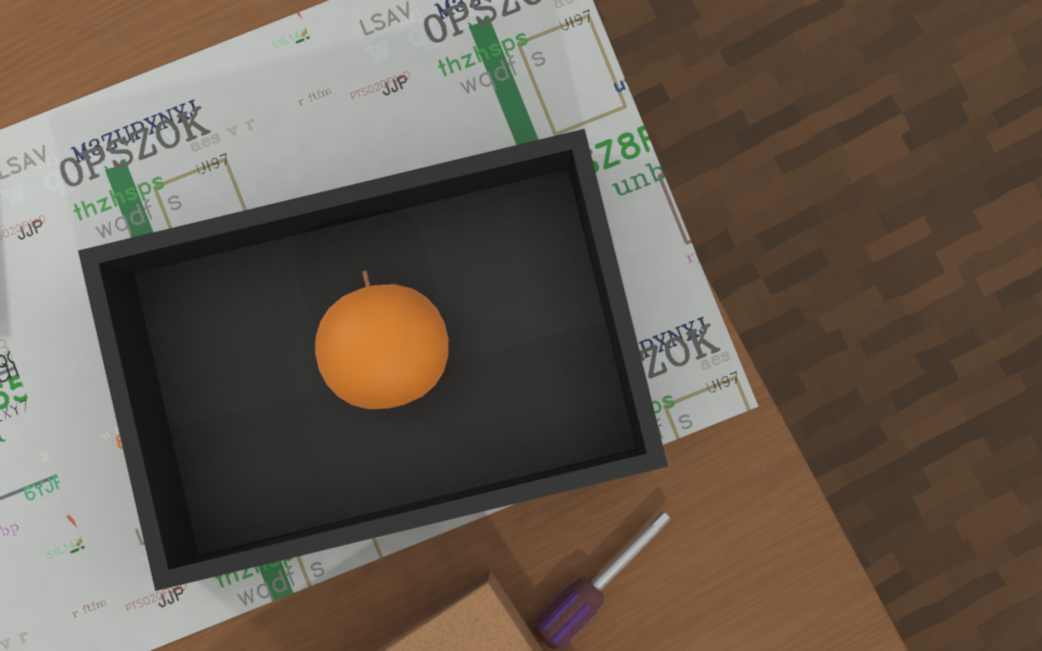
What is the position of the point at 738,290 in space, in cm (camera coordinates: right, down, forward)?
(27.6, -4.4, 171.3)

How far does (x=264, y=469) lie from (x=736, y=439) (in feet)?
0.968

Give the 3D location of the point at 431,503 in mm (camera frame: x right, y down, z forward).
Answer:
(-53, 104, 795)

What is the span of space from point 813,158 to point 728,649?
1.002 metres

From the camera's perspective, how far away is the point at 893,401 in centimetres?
170.6

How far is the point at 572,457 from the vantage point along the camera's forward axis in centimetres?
84.3

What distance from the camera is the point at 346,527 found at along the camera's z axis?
2.526 ft

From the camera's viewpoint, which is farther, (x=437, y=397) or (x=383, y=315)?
(x=437, y=397)

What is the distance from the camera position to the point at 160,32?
0.861 meters

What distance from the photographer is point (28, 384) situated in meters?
0.849

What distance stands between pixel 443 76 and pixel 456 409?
0.211 metres

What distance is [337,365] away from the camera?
77.7 cm

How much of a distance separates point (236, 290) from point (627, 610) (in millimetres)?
316

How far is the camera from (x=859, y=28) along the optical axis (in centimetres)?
172.9

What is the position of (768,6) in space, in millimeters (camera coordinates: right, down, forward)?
(316, -407, 1731)

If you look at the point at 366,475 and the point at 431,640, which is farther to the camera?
the point at 366,475

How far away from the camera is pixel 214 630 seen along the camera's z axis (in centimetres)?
84.3

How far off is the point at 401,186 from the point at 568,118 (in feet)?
0.445

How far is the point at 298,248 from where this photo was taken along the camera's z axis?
85.0cm

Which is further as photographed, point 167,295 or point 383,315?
point 167,295

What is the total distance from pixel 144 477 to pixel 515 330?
23.9 centimetres
